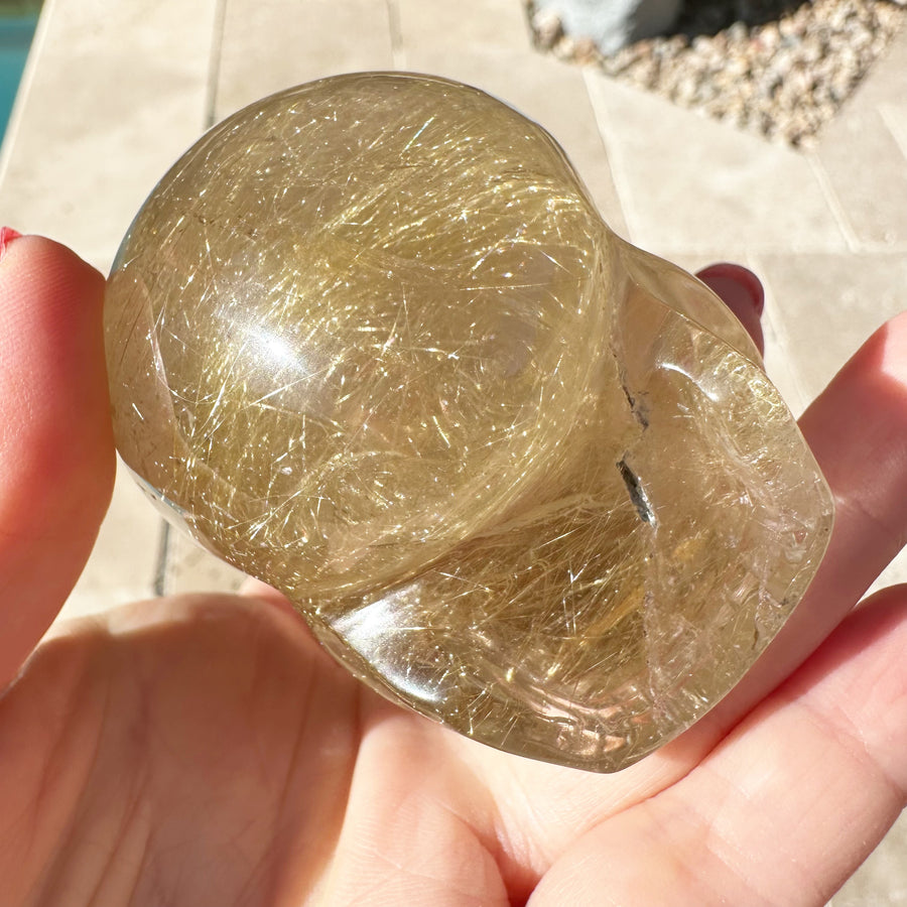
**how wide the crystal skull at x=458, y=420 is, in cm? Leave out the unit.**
4.5

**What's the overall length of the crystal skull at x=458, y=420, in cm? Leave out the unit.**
7.0

